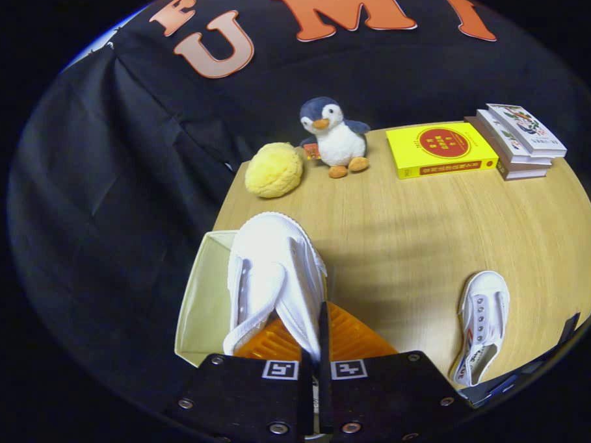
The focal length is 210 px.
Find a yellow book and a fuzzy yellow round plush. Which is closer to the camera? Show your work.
Yellow book: at (441, 148), depth: about 42.5 cm
Fuzzy yellow round plush: at (274, 169), depth: about 50.2 cm
Depths: 42.5 < 50.2
Answer: yellow book
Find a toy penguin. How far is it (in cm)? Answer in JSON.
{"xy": [341, 133], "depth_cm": 46.5}
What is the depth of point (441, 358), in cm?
22.6
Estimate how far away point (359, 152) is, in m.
0.494
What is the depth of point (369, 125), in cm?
67.8
